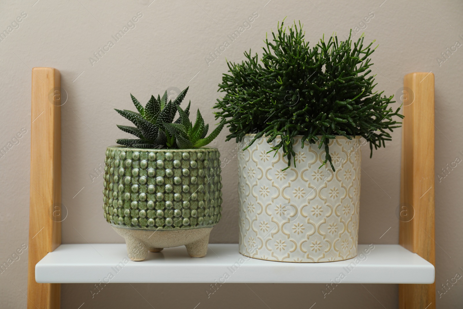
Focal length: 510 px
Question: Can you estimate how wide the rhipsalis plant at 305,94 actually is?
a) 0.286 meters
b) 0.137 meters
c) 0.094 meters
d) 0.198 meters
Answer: d

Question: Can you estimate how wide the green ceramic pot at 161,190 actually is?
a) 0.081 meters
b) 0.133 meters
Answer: b

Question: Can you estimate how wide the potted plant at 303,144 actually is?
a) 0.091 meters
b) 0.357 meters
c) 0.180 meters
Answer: c

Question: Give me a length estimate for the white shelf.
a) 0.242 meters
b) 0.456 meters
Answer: b

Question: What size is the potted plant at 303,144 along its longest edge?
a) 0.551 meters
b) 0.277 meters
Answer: b

